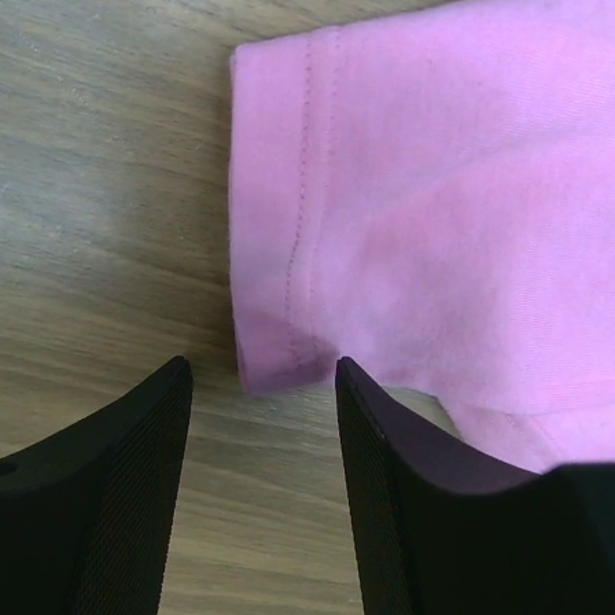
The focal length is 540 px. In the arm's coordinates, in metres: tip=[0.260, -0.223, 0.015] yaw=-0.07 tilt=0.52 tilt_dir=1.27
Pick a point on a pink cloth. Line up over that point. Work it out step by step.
Pink cloth: at (475, 181)
Spot straight below the gripper: (261, 364)
Error right in the picture ~ 0.053 m
Error up in the picture ~ 0.050 m
Picture right, in the arm's axes = (cos(yaw), sin(yaw)) = (cos(-0.07), sin(-0.07)) = (0.998, -0.070)
Picture up, in the arm's axes = (-sin(yaw), cos(yaw)) = (0.070, 0.998)
Move = error right * picture right + error up * picture up = 0.053 * (0.998, -0.070) + 0.050 * (0.070, 0.998) = (0.056, 0.046) m
Goal = tip + move = (0.260, -0.223) + (0.056, 0.046) = (0.316, -0.177) m
Distance to move = sqrt(0.056**2 + 0.046**2) = 0.072 m
Lined up already (within 0.02 m)? 0.072 >= 0.02, so no
